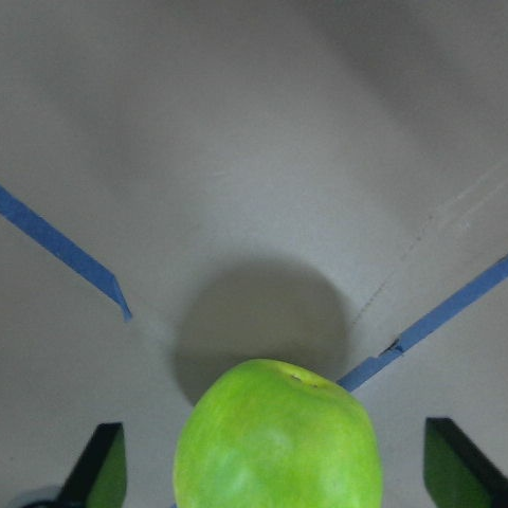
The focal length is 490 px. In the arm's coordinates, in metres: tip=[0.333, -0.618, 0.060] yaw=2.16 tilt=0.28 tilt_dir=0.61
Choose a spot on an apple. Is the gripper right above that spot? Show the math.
Apple: at (277, 436)
Going straight down, the gripper lands at: (266, 389)
Error right in the picture ≈ 0.002 m
Error up in the picture ≈ -0.007 m
Picture right, in the arm's axes = (cos(yaw), sin(yaw)) = (cos(2.16), sin(2.16)) = (-0.556, 0.831)
Picture up, in the arm's axes = (-sin(yaw), cos(yaw)) = (-0.831, -0.556)
Move = error right * picture right + error up * picture up = 0.002 * (-0.556, 0.831) + (-0.007) * (-0.831, -0.556) = (0.005, 0.006) m
Target = tip + move = (0.333, -0.618) + (0.005, 0.006) = (0.338, -0.612) m
Length of the move = sqrt(0.005^2 + 0.006^2) = 0.008 m
Lined up (within 0.02 m)? 0.008 < 0.02, so yes
